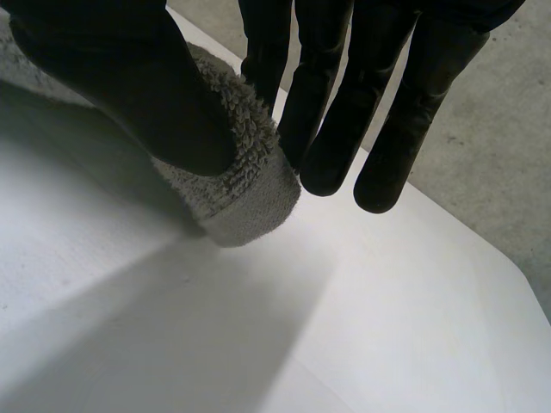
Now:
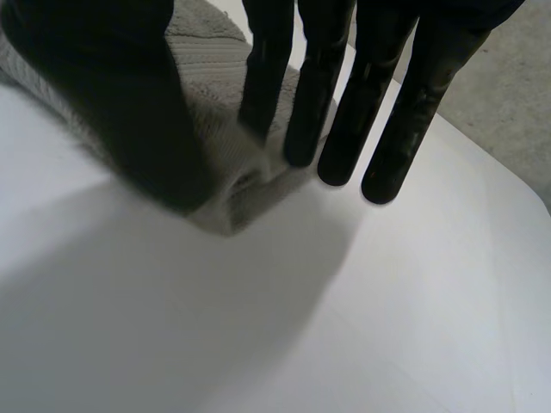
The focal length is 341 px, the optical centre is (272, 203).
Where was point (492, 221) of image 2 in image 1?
[486, 310]
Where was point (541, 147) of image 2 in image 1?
[516, 225]
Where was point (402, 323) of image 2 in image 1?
out of view
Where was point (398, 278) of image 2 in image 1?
[422, 392]
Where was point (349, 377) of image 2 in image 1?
out of view
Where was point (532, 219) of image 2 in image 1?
[518, 299]
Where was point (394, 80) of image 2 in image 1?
hidden
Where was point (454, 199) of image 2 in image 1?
[451, 294]
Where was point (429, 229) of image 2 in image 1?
[437, 333]
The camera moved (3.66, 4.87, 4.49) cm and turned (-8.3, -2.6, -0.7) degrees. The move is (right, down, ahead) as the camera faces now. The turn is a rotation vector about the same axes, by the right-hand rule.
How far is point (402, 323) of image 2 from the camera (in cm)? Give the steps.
Match in image 1: out of view, so can't triangulate
Depth ≈ 15.0 cm
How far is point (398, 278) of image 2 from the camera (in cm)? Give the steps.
Match in image 1: (422, 392)
Lens distortion: small
Without the rotation = (422, 392) rotated by (8.3, 2.6, 0.7) degrees = (428, 337)
Parallax in y = 337 - 278 = 59 px
Pixels from centre = 337 - 203 = 134 px
Depth = (focal length * move down - pixels from centre * move ahead) / parallax = (341 * 4.87 - 134 * 4.49) / 59 = (1660.67 - 601.66) / 59 = 1059.01 / 59 = 17.9 cm
